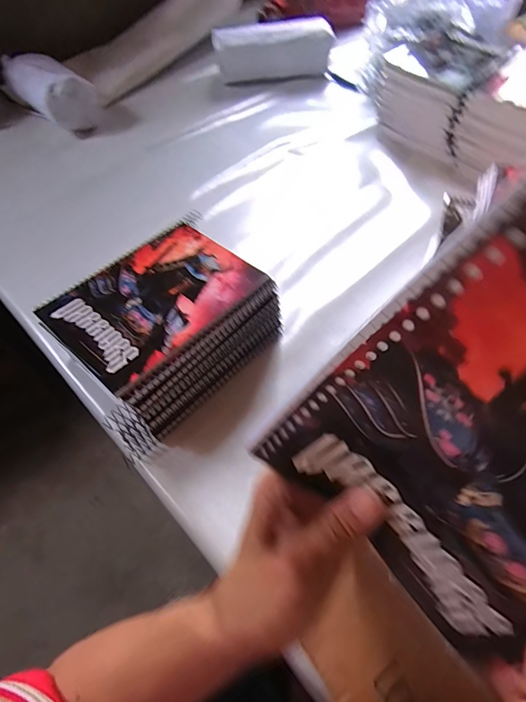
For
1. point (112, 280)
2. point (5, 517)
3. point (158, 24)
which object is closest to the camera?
point (112, 280)

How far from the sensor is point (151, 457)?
40.3cm

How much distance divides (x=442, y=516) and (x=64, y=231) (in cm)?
112.5

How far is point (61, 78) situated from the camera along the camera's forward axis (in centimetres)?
73.4

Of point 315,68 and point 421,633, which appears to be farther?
point 315,68

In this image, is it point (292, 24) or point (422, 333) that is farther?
point (292, 24)

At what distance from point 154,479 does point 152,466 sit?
0.013 meters

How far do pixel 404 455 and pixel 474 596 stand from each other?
0.070 m

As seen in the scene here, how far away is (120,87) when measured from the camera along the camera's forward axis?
873mm

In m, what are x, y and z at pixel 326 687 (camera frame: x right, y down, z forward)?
(0.045, 0.235, 0.280)

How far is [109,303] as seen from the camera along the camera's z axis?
1.348ft

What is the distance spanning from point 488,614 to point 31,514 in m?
1.301

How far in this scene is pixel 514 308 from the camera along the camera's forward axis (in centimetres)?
10.7

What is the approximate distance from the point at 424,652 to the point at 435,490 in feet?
0.681

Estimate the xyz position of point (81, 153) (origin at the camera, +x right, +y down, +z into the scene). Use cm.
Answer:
(-36.1, -39.3, 79.9)

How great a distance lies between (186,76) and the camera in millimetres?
914

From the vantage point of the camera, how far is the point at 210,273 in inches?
17.20

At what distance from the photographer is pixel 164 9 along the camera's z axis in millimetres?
1045

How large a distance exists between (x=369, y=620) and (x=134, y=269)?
15.41 inches

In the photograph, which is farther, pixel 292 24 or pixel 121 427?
pixel 292 24

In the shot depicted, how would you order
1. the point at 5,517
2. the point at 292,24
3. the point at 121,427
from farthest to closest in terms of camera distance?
the point at 5,517 → the point at 292,24 → the point at 121,427

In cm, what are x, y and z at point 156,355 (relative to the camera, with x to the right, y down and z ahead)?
(-9.8, 0.4, 36.9)

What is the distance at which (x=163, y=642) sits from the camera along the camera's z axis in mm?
228
